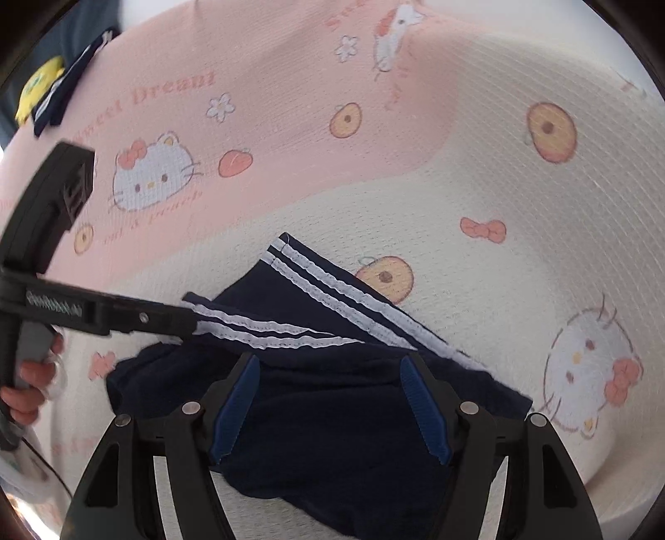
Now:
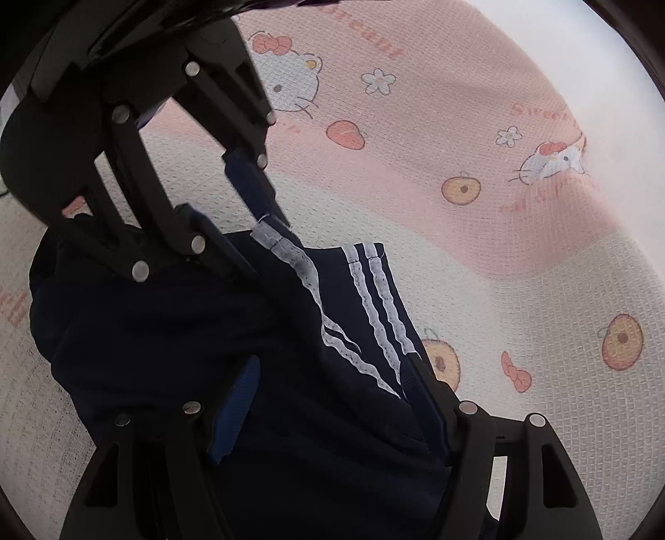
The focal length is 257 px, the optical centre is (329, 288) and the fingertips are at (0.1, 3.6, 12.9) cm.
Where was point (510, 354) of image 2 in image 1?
[470, 217]
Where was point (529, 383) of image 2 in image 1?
[504, 228]
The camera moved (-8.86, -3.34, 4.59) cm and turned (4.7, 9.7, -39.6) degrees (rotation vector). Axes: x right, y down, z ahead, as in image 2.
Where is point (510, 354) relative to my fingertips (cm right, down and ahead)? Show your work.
In image 1: (470, 217)
Lens distortion: too large to triangulate
Depth by eye ~ 26.0 cm
Right of the camera ~ 23.0 cm
Down from the camera ~ 8.5 cm
From the fingertips = (right, down, depth) - fingertips = (23.0, 8.5, 26.0) - (0.1, 3.6, 12.9) = (22.9, 4.9, 13.1) cm
If I closed now, would that point be between the fingertips? no
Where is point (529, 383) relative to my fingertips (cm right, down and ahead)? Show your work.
In image 1: (504, 228)
Lens distortion: too large to triangulate
Depth by eye ~ 22.1 cm
Right of the camera ~ 23.8 cm
Down from the camera ~ 11.4 cm
From the fingertips = (right, down, depth) - fingertips = (23.8, 11.4, 22.1) - (0.1, 3.6, 12.9) = (23.7, 7.8, 9.2) cm
If I closed now, would that point be between the fingertips? no
